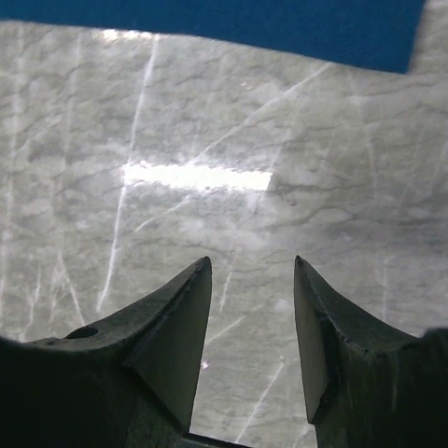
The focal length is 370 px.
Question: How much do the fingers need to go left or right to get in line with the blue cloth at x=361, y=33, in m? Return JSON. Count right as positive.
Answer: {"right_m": 0.045}

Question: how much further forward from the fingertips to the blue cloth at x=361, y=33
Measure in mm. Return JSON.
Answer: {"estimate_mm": 75}

